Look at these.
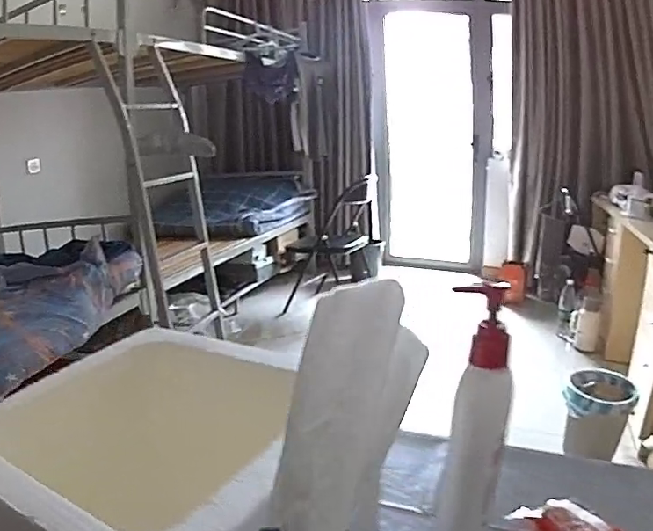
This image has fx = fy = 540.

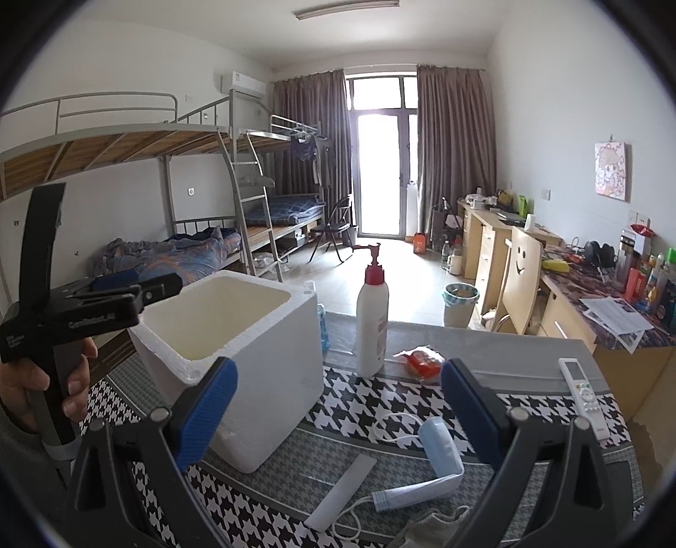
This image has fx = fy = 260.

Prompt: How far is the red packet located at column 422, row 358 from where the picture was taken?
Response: 0.38 m

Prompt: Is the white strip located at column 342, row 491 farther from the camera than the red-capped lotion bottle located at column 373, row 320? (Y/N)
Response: N

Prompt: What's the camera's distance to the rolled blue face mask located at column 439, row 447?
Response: 0.22 m

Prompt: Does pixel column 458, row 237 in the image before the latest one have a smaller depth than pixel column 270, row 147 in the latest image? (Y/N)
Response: N

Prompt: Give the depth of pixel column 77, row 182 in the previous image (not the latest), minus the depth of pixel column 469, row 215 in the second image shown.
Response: 0.68 m

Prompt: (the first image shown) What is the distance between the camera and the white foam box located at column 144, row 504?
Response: 0.32 m

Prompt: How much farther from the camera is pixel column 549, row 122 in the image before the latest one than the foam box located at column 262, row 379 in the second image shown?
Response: 3.14 m

